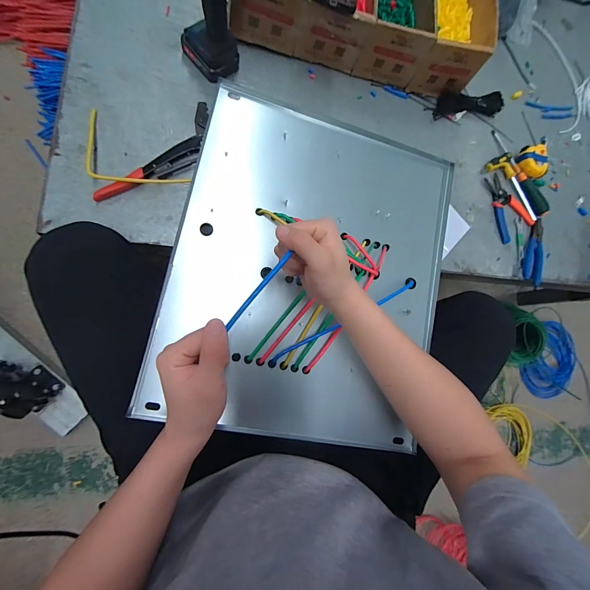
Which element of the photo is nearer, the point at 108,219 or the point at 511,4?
the point at 108,219

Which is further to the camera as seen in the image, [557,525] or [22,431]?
[22,431]

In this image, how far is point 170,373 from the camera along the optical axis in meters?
0.28

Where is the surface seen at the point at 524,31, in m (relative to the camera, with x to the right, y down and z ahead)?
(0.611, -0.702, 0.779)

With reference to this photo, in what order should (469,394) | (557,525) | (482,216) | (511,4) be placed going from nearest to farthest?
1. (557,525)
2. (469,394)
3. (482,216)
4. (511,4)

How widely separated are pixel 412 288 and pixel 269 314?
0.25m

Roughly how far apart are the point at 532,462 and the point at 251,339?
1394 millimetres

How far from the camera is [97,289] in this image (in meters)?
0.43

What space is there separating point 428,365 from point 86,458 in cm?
88.6

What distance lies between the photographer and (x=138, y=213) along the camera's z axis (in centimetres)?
48.7

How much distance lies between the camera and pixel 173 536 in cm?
36.8

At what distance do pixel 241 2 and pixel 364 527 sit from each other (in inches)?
33.22

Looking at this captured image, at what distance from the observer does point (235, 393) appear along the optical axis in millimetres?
425

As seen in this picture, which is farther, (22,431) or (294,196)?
(22,431)

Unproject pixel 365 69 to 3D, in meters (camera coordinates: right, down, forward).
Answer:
(0.148, -0.476, 0.617)

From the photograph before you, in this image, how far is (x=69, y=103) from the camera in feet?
1.60

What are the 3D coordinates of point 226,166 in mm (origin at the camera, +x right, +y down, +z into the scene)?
(-105, -197, 450)

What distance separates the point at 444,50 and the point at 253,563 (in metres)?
0.87

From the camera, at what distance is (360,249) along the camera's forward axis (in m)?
0.48

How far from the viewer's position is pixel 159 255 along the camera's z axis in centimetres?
49.4

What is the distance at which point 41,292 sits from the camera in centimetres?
37.7

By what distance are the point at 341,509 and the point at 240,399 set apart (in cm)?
18.6

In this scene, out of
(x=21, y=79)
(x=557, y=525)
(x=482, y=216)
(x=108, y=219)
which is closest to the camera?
(x=557, y=525)
